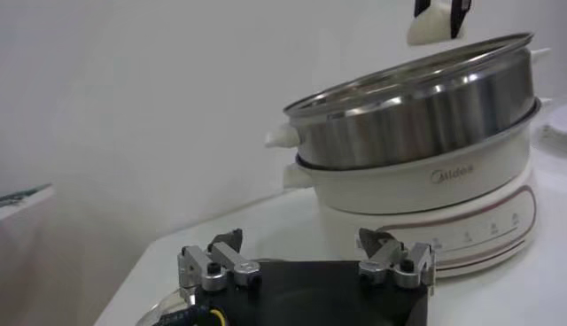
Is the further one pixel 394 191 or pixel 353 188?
pixel 353 188

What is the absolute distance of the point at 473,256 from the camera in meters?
0.29

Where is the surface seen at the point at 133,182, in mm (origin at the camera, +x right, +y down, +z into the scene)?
(-369, 41, 697)

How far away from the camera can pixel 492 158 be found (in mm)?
271

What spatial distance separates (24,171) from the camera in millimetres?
669

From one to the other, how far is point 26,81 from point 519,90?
0.87 metres

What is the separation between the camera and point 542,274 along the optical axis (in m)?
0.29

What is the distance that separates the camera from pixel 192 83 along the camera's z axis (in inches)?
25.81

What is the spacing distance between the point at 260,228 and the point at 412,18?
22.72 inches

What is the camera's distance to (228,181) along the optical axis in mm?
716

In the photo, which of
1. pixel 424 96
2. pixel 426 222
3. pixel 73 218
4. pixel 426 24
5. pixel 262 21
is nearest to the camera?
pixel 424 96

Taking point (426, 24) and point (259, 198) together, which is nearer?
point (426, 24)

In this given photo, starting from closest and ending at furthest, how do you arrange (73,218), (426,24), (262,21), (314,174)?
(314,174) → (426,24) → (262,21) → (73,218)

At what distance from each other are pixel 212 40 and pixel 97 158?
38.2cm

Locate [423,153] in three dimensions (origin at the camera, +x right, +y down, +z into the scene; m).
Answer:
(0.128, -0.011, 0.269)

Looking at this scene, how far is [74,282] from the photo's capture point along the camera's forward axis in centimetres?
74.5

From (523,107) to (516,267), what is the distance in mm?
166

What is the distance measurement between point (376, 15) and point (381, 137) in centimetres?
49.7

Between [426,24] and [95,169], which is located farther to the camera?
[95,169]

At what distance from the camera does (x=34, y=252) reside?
71.7cm

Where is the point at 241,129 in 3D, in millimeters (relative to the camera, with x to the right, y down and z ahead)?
(-106, -85, 690)

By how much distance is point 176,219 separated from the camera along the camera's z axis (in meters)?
0.73

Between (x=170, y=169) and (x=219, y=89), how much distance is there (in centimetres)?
22.4
